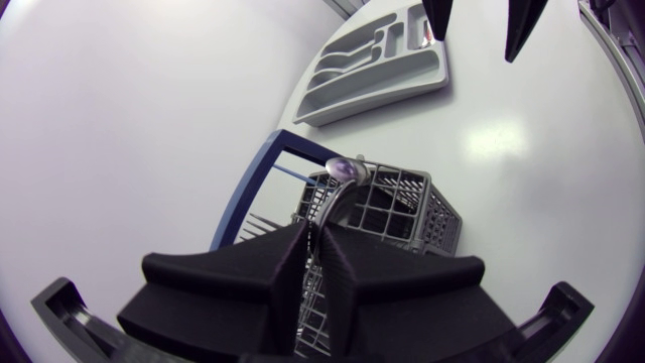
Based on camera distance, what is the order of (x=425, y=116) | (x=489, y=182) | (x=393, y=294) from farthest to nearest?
1. (x=425, y=116)
2. (x=489, y=182)
3. (x=393, y=294)

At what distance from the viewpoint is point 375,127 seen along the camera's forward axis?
0.394m

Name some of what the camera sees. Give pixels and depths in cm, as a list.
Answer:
- organizer [423,86]: 29.9 cm
- spoon [343,165]: 16.2 cm

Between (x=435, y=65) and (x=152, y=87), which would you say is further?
(x=152, y=87)

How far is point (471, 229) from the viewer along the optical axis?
0.655 ft

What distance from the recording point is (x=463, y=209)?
21.7cm

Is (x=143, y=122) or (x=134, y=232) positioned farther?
(x=143, y=122)

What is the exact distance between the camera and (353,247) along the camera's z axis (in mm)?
63

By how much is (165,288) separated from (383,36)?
21.61 inches

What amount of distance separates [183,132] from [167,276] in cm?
66.3

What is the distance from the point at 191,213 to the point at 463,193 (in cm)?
63.8

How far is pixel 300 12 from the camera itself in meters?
0.917

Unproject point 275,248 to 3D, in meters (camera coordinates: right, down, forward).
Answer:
(-0.011, 0.025, 0.064)

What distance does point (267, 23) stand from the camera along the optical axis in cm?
80.0

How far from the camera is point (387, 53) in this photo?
39.6cm

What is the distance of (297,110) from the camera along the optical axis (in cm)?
54.0

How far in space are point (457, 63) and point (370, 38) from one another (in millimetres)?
299

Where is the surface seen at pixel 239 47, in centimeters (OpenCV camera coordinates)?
(-26.5, -42.0, 71.9)
